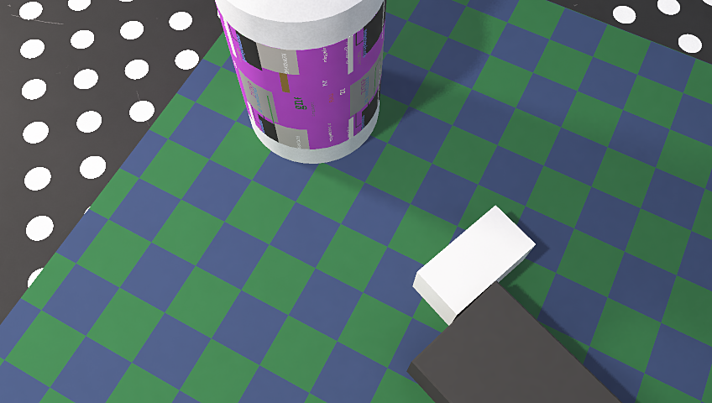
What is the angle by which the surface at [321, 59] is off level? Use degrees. 90
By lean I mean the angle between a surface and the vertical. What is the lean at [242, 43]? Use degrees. 0
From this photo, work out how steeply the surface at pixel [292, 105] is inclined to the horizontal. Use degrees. 90
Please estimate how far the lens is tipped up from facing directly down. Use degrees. 24
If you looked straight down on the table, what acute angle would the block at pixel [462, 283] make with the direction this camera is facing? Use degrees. 49
